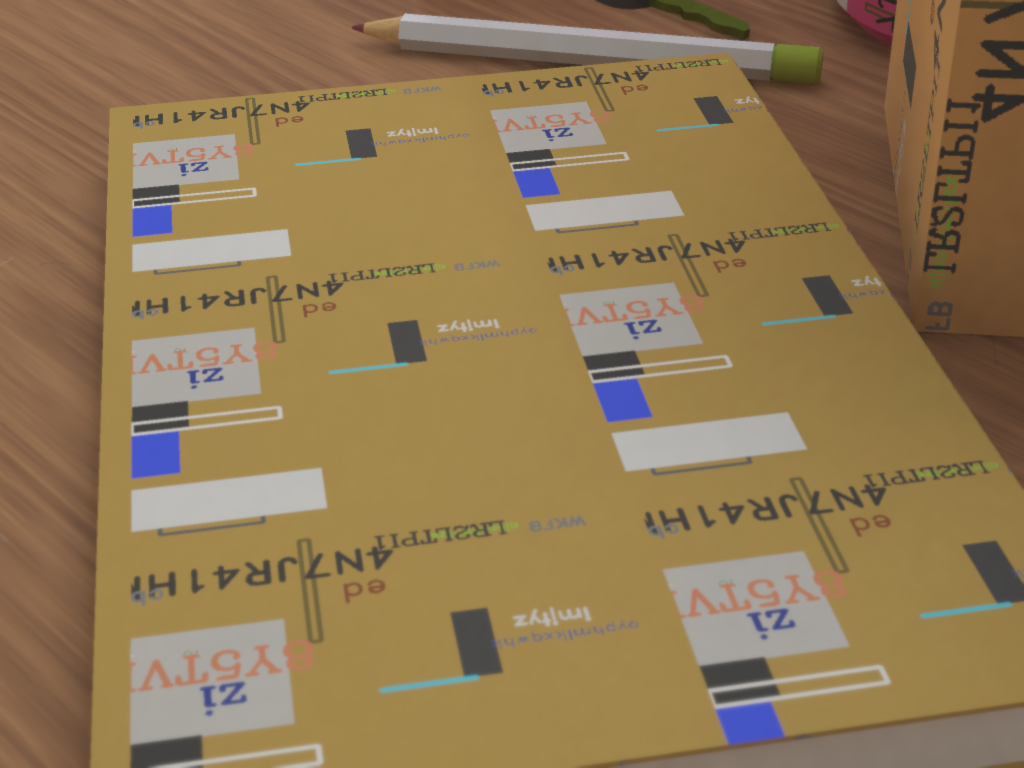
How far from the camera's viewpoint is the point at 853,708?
0.743 ft

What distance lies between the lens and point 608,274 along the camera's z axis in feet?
1.037

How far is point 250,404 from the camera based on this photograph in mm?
284

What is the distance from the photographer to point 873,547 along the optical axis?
9.95 inches

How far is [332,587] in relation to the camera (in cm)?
24.7

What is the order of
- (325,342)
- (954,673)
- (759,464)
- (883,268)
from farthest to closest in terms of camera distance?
(883,268), (325,342), (759,464), (954,673)

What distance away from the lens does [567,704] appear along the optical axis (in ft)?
0.748

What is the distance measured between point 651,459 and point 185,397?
7.8cm

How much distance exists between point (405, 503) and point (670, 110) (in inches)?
5.57

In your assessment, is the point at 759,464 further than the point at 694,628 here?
Yes

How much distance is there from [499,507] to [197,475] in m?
0.048

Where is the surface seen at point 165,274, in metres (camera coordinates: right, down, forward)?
(-0.064, -0.020, 0.318)

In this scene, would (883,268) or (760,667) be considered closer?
(760,667)

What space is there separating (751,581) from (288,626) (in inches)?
2.60

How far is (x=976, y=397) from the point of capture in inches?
12.15

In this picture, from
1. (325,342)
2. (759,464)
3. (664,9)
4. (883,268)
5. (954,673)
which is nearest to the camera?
(954,673)

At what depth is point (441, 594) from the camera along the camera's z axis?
0.246 metres

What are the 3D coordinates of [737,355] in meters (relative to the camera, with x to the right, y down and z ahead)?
(0.038, -0.005, 0.294)

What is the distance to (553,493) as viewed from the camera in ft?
0.867

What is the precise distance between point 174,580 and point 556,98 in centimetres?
16.6

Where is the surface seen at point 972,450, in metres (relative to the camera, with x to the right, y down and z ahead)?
(0.072, 0.010, 0.271)

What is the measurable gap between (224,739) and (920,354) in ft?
0.450

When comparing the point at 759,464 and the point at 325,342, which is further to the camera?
the point at 325,342
